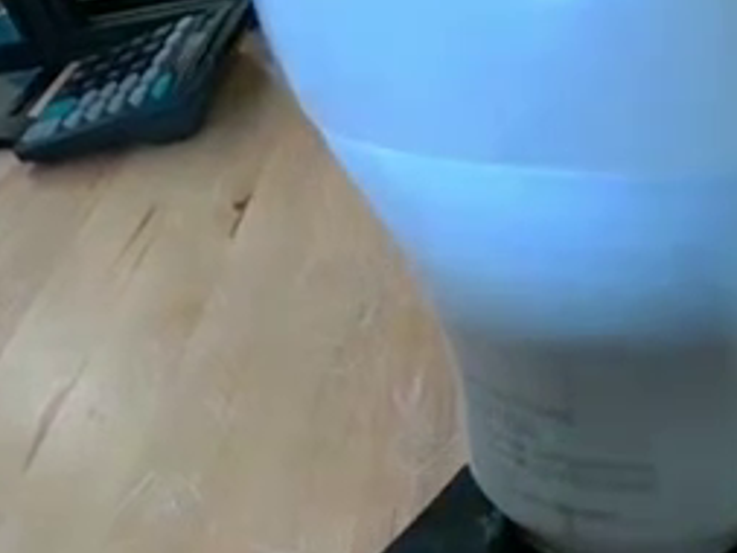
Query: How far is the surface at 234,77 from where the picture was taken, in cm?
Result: 59.2 centimeters.
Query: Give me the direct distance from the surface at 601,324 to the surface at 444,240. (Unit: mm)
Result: 12 millimeters.
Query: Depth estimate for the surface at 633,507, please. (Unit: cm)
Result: 7.7 centimeters.
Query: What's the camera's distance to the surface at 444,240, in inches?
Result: 2.6 inches.
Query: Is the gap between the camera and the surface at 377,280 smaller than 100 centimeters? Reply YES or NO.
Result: YES.
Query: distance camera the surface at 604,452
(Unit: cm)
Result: 7.4 centimeters.
